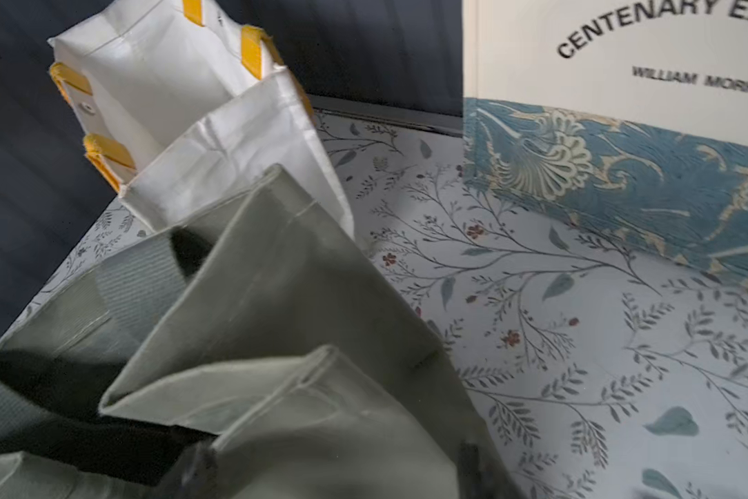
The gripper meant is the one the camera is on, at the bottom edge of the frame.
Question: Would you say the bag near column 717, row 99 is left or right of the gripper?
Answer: Right

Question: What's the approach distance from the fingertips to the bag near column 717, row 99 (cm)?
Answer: 26.0 centimeters

